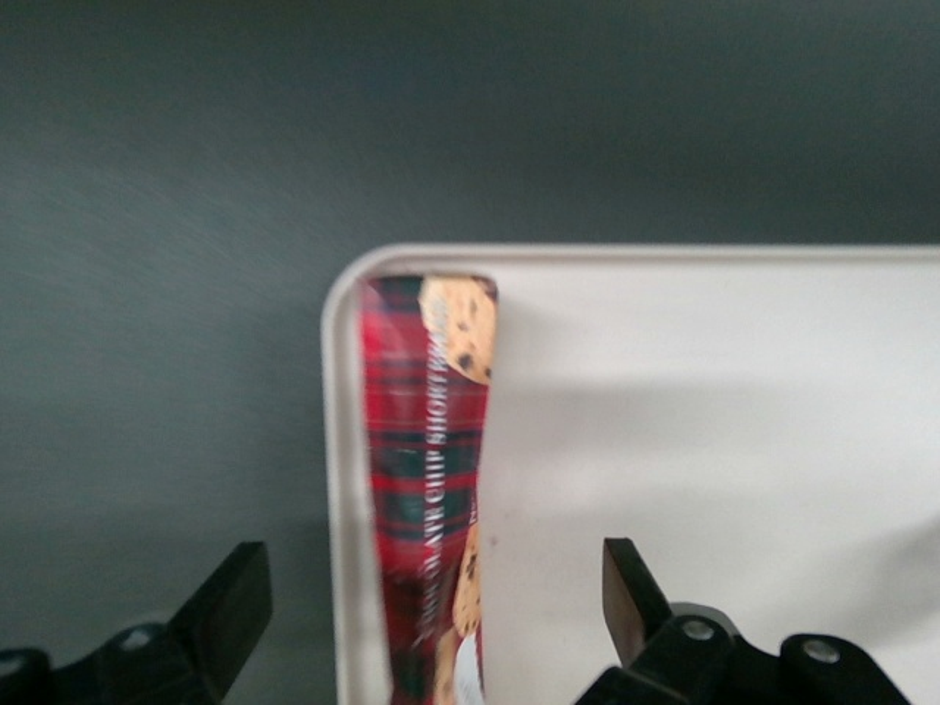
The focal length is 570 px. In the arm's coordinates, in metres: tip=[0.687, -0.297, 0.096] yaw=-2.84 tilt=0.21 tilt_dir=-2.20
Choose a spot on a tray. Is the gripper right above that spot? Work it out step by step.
Tray: at (726, 407)
Going straight down, the gripper lands at: (427, 528)
Offset right in the image: about 0.148 m
Offset up in the image: about 0.024 m
Image right, in the arm's axes = (cos(yaw), sin(yaw)) = (cos(-2.84), sin(-2.84)) = (-0.955, -0.297)
Image up, in the arm's axes = (-sin(yaw), cos(yaw)) = (0.297, -0.955)
Move = offset right * image right + offset up * image up = 0.148 * (-0.955, -0.297) + 0.024 * (0.297, -0.955) = (-0.134, -0.067) m
Goal = tip + move = (0.687, -0.297) + (-0.134, -0.067) = (0.553, -0.364) m
Length of the move = sqrt((-0.134)^2 + (-0.067)^2) = 0.150 m
Lined up (within 0.02 m)? 0.150 >= 0.02, so no
